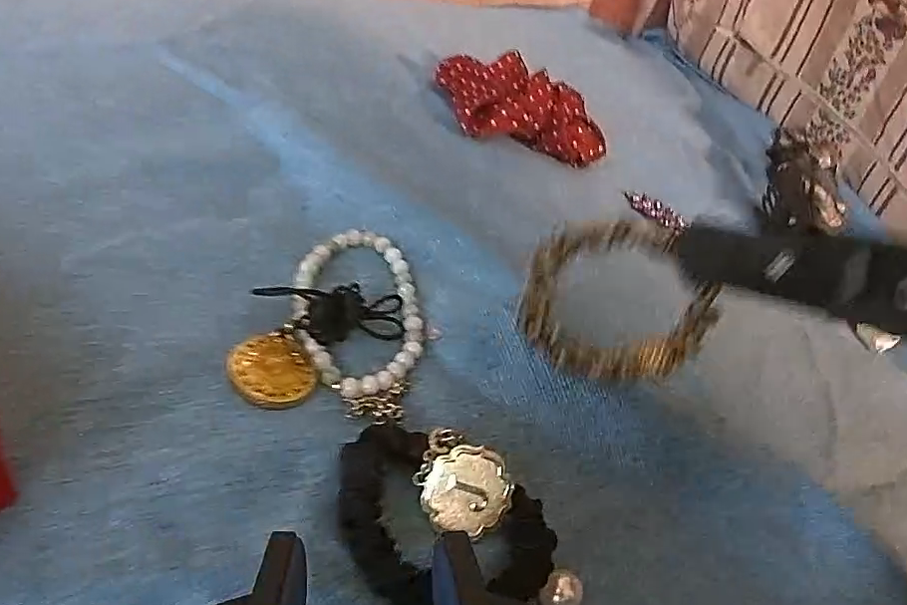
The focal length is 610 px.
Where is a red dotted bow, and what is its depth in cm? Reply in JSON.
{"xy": [521, 108], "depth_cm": 28.3}
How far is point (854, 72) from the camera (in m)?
0.415
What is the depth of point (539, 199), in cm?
27.9
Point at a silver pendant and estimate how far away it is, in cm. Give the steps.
Pixel: (463, 491)
Endpoints: (419, 471), (512, 504)
Size in the image = sqrt((512 - 419)**2 + (504 - 471)**2) = 99 px
Real size ~ 2.5 cm
Distance from the camera = focal length * real size / size in the image = 610 * 2.5 / 99 = 15.4 cm
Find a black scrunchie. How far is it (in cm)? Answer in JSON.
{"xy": [377, 524], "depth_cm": 14.4}
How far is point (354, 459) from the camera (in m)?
0.152
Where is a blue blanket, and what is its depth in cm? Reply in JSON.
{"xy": [58, 245], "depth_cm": 18.1}
